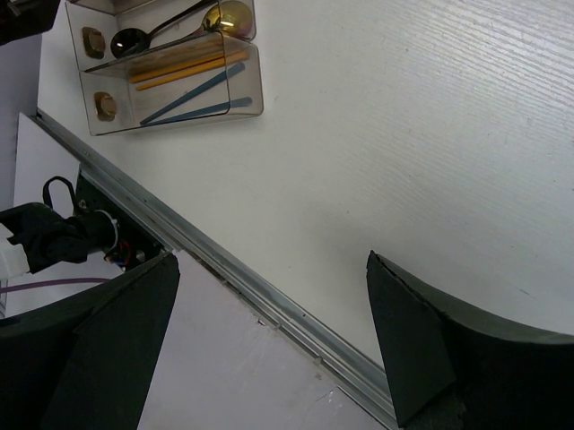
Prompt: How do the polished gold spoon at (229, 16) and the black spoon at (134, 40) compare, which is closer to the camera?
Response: The polished gold spoon is closer.

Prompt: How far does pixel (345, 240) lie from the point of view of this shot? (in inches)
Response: Its depth is about 14.8 in.

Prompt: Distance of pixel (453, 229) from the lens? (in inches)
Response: Depth: 12.6 in.

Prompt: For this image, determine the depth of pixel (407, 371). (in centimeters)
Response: Maybe 10.0 cm.

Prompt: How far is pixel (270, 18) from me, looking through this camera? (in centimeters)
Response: 36.4 cm or so.

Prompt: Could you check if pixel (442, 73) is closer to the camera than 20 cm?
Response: nope

